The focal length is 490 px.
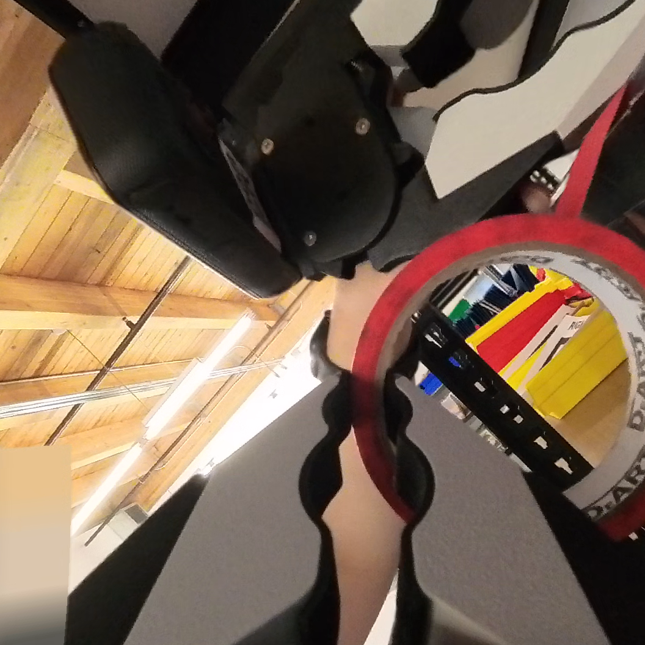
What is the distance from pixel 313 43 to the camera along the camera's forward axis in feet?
0.67

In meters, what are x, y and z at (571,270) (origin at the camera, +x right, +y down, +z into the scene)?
(0.070, -0.013, 0.136)

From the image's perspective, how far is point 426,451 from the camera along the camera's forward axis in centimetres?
9.4

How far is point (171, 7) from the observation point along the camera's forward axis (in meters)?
0.44

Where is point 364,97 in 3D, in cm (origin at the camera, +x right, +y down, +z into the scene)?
(1.7, -7.4, 18.9)

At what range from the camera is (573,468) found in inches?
14.81

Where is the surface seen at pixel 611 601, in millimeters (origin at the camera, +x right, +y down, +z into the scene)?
(41, 40, 60)

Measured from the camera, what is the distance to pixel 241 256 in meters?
0.18

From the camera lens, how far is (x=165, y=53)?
18.21 inches

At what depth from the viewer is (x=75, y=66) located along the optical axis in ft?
0.44

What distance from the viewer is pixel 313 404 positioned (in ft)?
0.38

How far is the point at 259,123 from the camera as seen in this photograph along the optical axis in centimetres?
21.5
